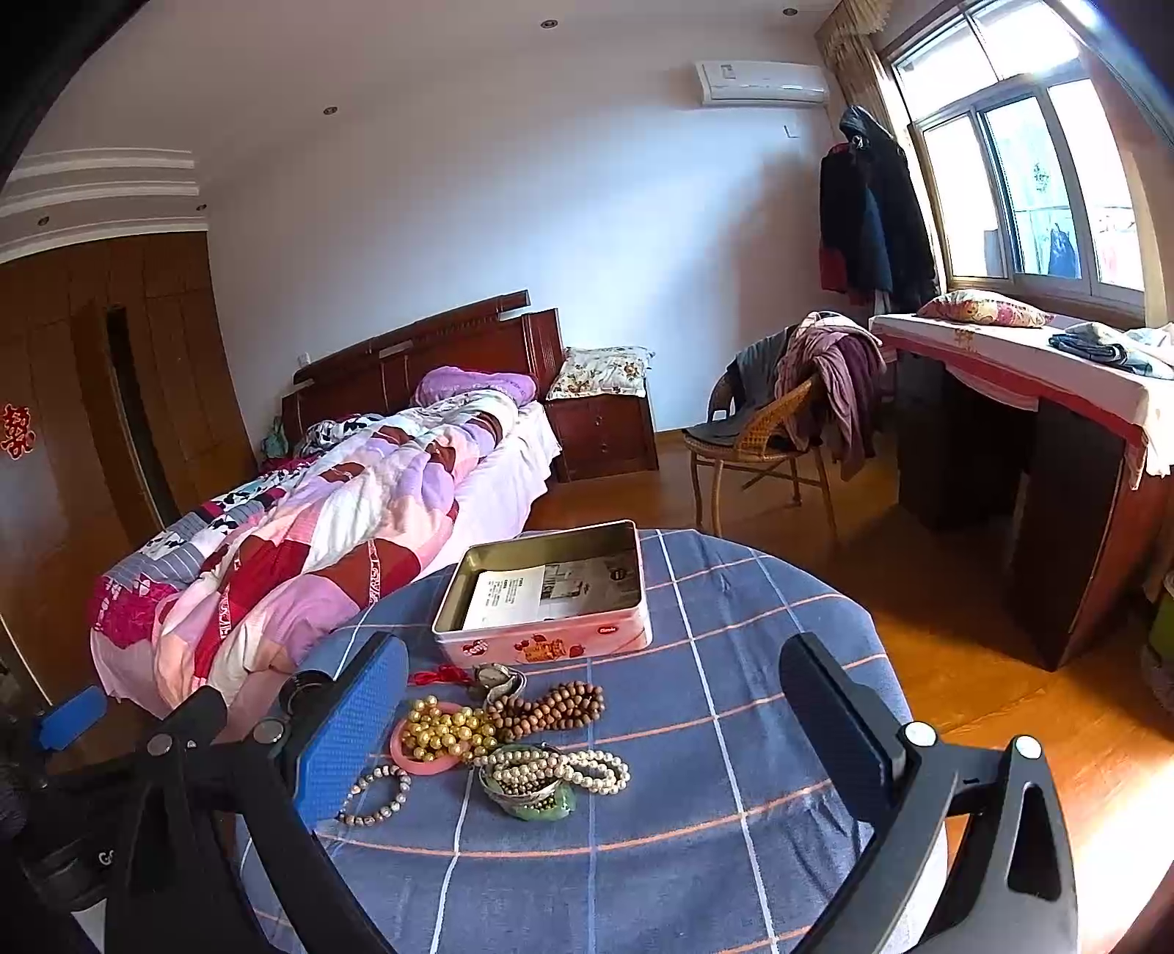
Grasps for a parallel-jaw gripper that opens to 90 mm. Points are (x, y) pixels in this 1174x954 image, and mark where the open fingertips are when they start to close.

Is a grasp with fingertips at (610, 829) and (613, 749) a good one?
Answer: No

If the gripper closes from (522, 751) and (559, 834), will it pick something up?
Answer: Yes

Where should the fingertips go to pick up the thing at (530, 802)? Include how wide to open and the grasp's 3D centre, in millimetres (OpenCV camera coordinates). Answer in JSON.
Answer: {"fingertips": [[544, 839], [565, 751]], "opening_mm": 74, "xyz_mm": [-25, 192, 256]}

